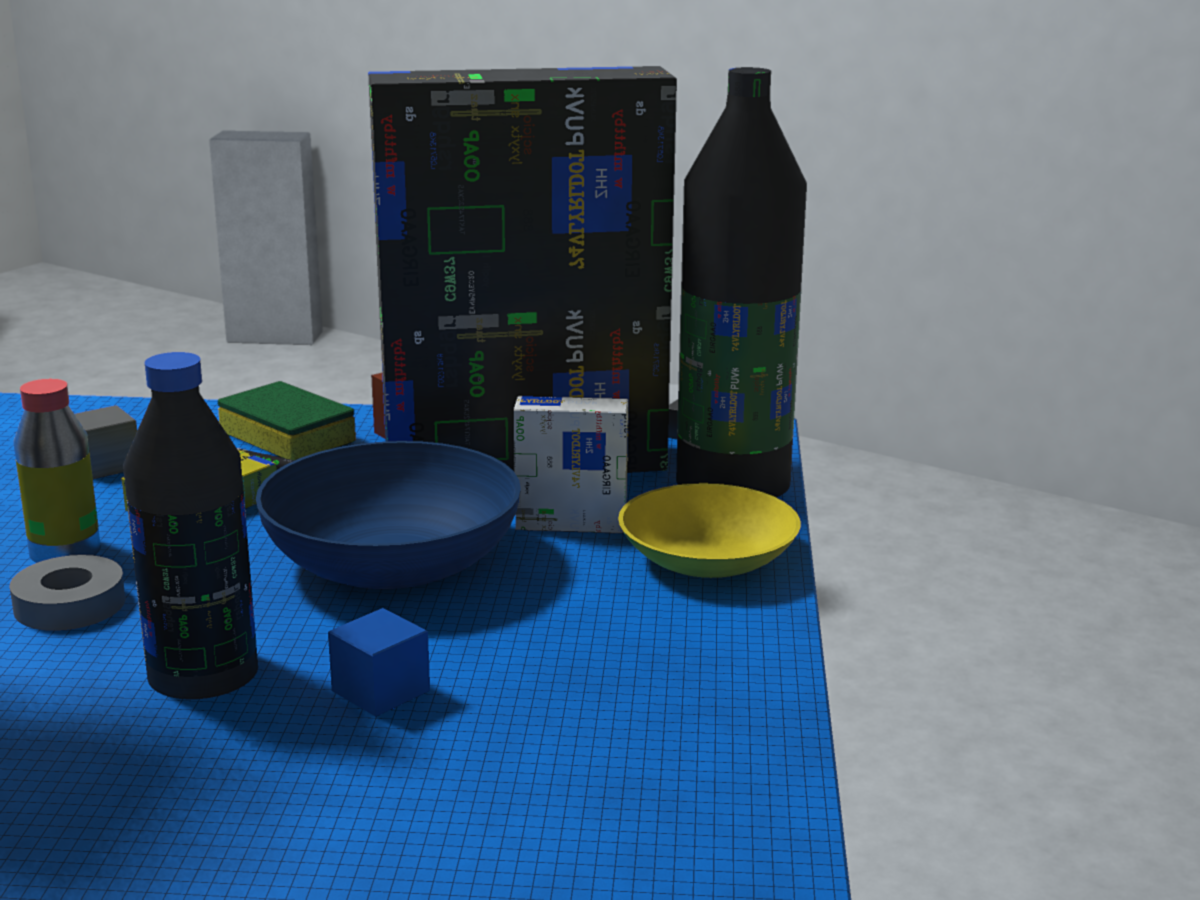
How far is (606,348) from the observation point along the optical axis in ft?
3.94

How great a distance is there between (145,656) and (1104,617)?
227.6 centimetres

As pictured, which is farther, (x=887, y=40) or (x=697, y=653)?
(x=887, y=40)

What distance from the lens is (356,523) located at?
44.60 inches

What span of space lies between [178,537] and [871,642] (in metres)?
2.04

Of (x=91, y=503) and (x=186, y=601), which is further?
(x=91, y=503)

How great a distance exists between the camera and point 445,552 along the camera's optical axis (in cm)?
101.0

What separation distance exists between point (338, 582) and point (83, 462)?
19.8 centimetres

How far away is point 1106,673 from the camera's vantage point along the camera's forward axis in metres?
2.69

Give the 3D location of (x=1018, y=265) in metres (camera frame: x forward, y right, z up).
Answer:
(3.277, 0.858, 0.378)

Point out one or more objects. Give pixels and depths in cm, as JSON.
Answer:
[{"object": "box", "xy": [571, 463], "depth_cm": 112.2}]

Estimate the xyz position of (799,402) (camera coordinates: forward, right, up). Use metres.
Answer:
(3.668, 0.458, 0.109)

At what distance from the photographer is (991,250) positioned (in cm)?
329.9

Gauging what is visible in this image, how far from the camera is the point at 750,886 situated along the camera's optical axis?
769mm

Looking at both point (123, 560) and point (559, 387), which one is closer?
point (123, 560)

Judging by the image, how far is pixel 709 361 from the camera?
1156mm

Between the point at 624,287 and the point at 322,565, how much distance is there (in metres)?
0.32

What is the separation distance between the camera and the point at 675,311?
3.78 m
